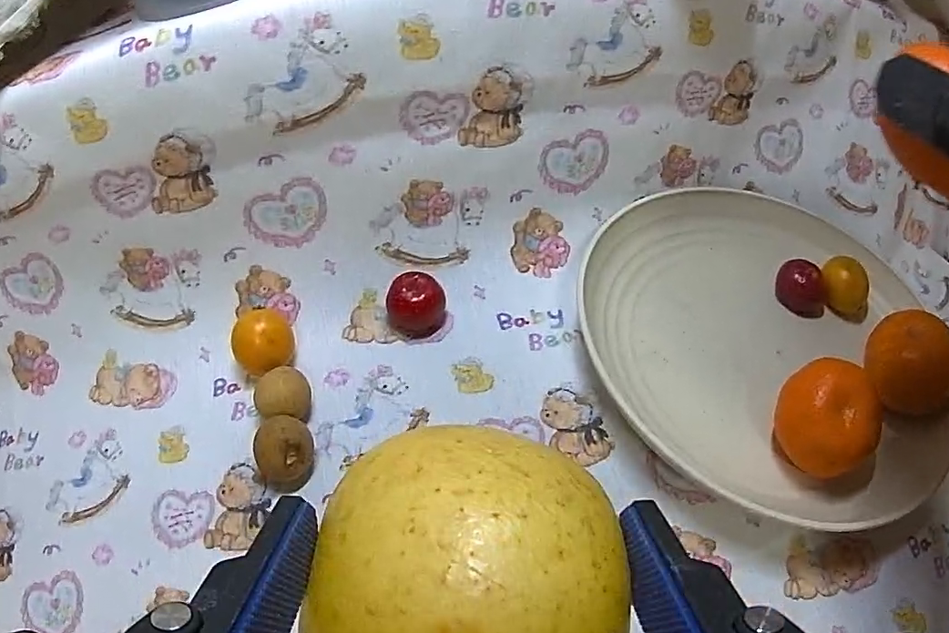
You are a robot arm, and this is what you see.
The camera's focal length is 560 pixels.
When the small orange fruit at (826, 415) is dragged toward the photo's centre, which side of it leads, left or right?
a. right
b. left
b
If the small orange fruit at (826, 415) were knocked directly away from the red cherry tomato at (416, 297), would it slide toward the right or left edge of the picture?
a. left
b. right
b
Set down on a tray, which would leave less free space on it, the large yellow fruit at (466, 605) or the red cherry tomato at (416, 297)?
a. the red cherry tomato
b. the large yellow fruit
b
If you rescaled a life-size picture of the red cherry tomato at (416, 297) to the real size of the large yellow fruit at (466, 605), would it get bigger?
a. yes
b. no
a
